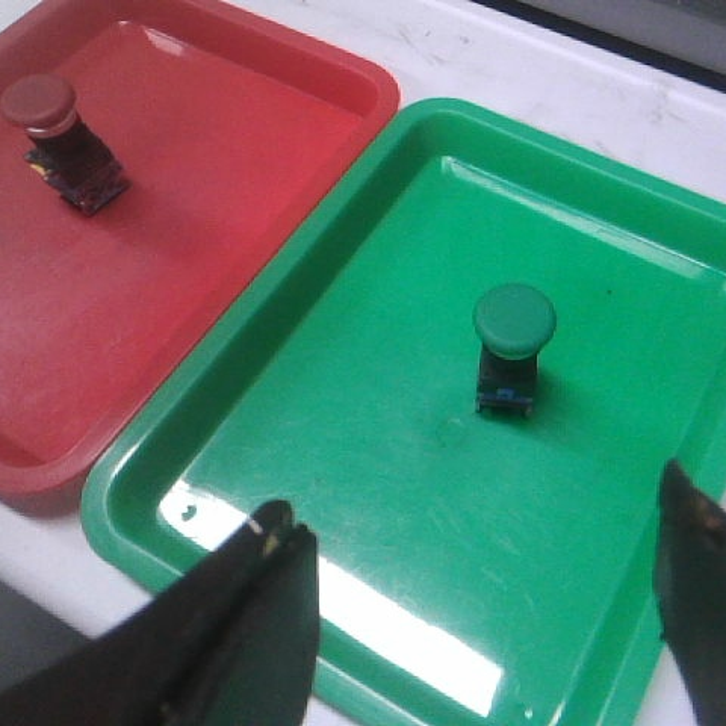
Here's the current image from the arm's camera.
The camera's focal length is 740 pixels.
**Question:** Work out how the tool tip must move in its own frame to touch the red tray at 235,117. Measure in inches. Leave out the unit. Use signs: + is right and up and forward.
**Answer:** [-6.3, 1.5, 16.4]

**Question:** How far across, left or right, is the green tray at 487,537 from the jaws in inches? Leave out the unit. Positive means right.
**Answer:** 0.2

**Question:** Is the green button found on the right side of the jaws from the camera's view?
**Answer:** yes

**Question:** Determine the axial distance between the fingertips and the green button. Measure in inches. Leave out the unit.
**Answer:** 8.8

**Question:** Tell me whether the jaws would still fall short of the green tray at 487,537 once pushed 20 inches along their axis.
**Answer:** no

